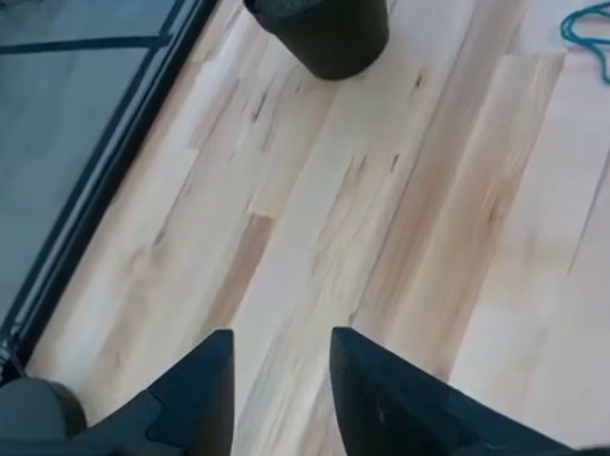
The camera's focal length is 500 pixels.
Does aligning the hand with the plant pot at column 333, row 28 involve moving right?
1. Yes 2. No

1.

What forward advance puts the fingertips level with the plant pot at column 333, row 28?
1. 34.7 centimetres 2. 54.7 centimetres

1.

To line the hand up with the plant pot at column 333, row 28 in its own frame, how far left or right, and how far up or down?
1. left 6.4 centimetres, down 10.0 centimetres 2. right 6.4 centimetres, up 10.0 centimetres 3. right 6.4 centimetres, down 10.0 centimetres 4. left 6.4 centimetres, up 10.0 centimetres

2.

